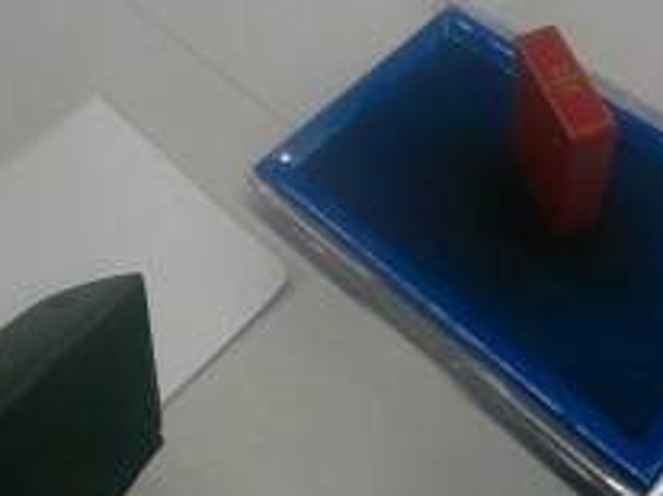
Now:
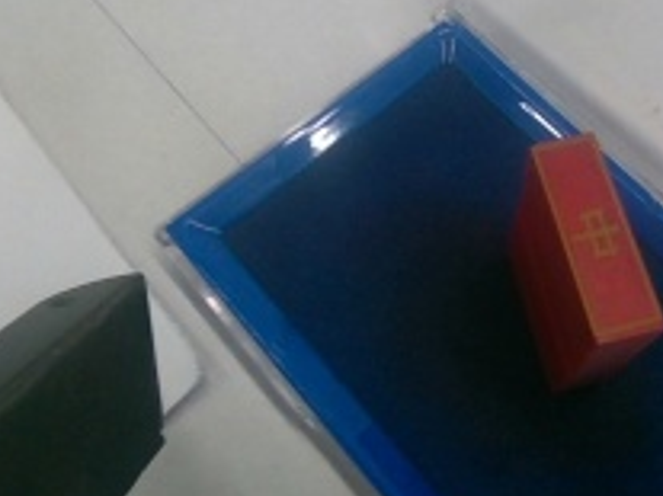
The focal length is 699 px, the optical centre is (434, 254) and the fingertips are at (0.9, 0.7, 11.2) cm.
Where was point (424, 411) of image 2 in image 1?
[464, 266]
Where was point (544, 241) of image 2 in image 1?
[531, 103]
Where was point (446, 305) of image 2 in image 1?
[470, 195]
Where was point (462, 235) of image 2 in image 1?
[476, 147]
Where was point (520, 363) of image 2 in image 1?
[530, 225]
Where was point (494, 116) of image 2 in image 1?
[490, 69]
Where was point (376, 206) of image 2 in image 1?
[409, 137]
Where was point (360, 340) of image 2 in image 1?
[410, 225]
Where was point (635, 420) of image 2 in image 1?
[622, 253]
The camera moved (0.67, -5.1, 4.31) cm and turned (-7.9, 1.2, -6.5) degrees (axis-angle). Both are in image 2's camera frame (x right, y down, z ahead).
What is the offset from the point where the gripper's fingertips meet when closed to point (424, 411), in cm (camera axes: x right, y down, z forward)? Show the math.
Match in image 1: (464, 266)
Lens distortion: small
Corrected for the turn = (464, 266) rotated by (7.9, -1.2, 6.5) degrees = (453, 172)
Disparity in y = 172 - 411 = -239 px
Pixels from centre = 172 - 254 = -82 px
Depth = (focal length · move down - pixels from centre · move ahead) / disparity = (699 · (-5.1) - (-82) · 4.31) / (-239) = (-3564.9 - (-353.42)) / (-239) = -3211.48 / (-239) = 13.4 cm
Right of the camera = (x - centre x) · depth / focal length = (424 - 434) · 13.4 / 699 = -0.2 cm
Down from the camera = (y - centre y) · depth / focal length = (411 - 254) · 13.4 / 699 = 3.0 cm
From the fingertips = (right, down, depth) - fingertips = (-0.2, 3.0, 13.4) - (0.9, 0.7, 11.2) = (-1.1, 2.3, 2.2) cm
Is that point where the fingertips would close? no
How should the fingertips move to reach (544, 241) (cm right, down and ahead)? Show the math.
Match in image 1: (531, 103)
Lens distortion: small
Corrected for the turn = (531, 103) rotated by (7.9, -1.2, 6.5) degrees = (542, 11)
Disparity in y = 11 - 241 = -230 px
Pixels from centre = 11 - 254 = -243 px
Depth = (focal length · move down - pixels from centre · move ahead) / disparity = (699 · (-5.1) - (-243) · 4.31) / (-230) = (-3564.9 - (-1047.33)) / (-230) = -2517.57 / (-230) = 10.9 cm
Right of the camera = (x - centre x) · depth / focal length = (544 - 434) · 10.9 / 699 = 1.7 cm
Down from the camera = (y - centre y) · depth / focal length = (241 - 254) · 10.9 / 699 = -0.2 cm
From the fingertips = (right, down, depth) - fingertips = (1.7, -0.2, 10.9) - (0.9, 0.7, 11.2) = (0.8, -0.9, -0.3) cm
Is that point where the fingertips would close? yes
